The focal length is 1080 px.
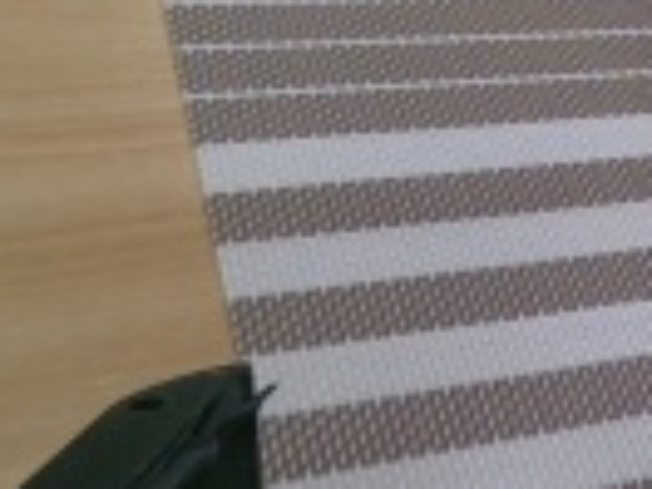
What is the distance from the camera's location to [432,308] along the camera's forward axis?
182mm

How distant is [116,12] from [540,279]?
3.75 inches

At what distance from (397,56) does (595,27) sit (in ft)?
0.152

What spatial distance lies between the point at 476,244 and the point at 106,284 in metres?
0.061

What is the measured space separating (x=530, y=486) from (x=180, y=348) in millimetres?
58

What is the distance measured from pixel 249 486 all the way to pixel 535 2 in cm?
16.9

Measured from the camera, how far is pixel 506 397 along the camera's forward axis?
172mm

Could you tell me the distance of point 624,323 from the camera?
18.3 centimetres

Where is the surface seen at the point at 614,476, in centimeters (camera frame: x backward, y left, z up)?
(-16.3, -4.5, -3.7)

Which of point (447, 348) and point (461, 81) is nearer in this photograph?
point (447, 348)

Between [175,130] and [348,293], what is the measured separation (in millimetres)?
45

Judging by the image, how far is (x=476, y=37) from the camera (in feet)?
0.746

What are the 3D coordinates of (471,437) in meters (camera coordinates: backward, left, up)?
(-0.167, -0.023, -0.030)

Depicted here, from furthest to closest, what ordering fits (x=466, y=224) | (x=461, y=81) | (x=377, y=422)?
(x=461, y=81), (x=466, y=224), (x=377, y=422)

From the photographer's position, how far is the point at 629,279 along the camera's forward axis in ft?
0.621

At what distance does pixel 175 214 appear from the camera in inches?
7.54

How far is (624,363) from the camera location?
6.98 inches

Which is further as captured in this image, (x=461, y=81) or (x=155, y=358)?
(x=461, y=81)

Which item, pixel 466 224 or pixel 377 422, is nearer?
pixel 377 422

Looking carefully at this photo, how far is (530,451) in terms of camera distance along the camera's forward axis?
16.6cm

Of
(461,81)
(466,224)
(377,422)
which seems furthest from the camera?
(461,81)

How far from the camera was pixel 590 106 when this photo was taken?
218 millimetres

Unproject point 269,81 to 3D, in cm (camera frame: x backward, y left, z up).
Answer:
(-21.4, 0.9, 3.0)
